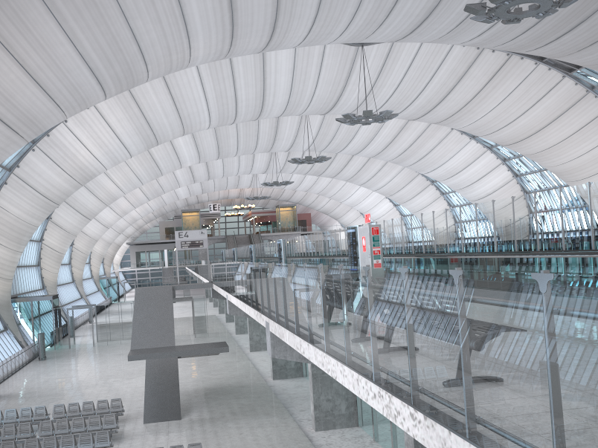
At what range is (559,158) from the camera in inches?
2091

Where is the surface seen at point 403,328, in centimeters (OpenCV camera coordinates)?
(81, 81, 509)

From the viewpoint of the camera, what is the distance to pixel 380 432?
20.7m

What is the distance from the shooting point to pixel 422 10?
30935 millimetres

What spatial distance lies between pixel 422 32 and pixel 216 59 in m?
10.5

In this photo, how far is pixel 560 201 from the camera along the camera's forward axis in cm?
1368

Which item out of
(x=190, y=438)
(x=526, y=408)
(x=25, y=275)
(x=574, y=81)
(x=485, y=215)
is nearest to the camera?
(x=526, y=408)

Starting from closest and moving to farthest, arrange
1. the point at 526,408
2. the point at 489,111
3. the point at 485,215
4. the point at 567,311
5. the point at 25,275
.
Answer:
the point at 567,311 < the point at 526,408 < the point at 485,215 < the point at 489,111 < the point at 25,275

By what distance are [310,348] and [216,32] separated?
74.5 ft

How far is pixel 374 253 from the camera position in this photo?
57.8 feet

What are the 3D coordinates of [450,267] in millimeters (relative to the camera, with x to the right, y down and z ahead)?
(3592, 1044, 15653)

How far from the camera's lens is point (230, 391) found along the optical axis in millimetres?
30080

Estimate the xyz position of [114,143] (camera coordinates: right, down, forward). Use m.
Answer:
(-12.45, -5.40, 44.51)

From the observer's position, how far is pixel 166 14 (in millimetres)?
26376

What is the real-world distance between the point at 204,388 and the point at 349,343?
25629 mm

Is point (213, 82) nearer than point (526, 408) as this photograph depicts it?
No

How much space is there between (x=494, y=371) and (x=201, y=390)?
28485mm

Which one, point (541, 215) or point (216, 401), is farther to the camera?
point (216, 401)

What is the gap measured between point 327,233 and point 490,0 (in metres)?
15.2

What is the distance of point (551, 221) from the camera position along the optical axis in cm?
1409

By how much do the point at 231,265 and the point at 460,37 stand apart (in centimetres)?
2149

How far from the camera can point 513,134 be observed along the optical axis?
5235 centimetres

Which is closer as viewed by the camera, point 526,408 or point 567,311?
point 567,311
